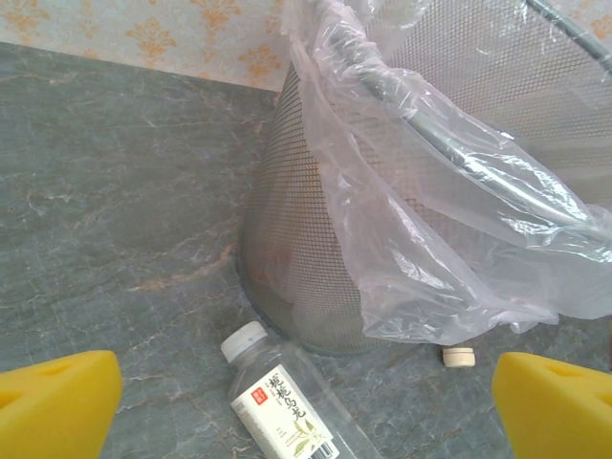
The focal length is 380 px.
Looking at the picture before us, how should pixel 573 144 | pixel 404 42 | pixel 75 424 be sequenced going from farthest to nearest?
pixel 404 42 > pixel 573 144 > pixel 75 424

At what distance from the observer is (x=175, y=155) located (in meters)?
0.44

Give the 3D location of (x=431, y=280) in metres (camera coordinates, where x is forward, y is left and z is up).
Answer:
(0.170, -0.059, -0.023)

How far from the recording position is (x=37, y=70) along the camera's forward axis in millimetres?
432

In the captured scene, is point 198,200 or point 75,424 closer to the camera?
point 75,424

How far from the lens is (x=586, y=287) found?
0.16 m

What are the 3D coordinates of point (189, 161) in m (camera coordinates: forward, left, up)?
(0.442, 0.131, 0.081)

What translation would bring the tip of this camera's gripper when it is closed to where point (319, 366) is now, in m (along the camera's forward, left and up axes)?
(0.275, -0.017, -0.099)

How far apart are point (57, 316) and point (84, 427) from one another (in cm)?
28.2

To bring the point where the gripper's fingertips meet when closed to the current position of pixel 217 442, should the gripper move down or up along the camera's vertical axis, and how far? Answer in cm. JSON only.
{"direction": "down", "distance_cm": 13.8}

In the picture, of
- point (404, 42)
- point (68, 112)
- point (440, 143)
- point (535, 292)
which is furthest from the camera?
point (68, 112)

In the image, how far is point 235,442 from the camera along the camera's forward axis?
1.014ft

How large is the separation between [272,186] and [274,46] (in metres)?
0.32

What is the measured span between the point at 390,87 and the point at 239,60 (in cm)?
44.0

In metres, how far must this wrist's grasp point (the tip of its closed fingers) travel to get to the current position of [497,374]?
0.05

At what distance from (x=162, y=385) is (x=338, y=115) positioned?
269mm

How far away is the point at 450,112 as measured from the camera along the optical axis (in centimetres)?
13.7

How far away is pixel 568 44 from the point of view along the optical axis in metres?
0.30

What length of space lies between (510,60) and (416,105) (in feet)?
0.84

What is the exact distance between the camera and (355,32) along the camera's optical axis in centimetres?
14.9

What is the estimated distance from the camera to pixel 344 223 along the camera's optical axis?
18.2cm

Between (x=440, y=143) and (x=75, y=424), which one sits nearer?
(x=75, y=424)

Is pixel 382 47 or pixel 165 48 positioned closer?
pixel 382 47

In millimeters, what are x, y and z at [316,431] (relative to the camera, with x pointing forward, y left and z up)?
(287, -12, -155)

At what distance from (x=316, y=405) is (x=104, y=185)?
30.3 centimetres

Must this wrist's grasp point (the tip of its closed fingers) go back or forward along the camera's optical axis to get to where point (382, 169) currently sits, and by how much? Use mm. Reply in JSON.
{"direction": "forward", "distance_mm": 63}

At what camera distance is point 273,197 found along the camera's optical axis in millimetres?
275
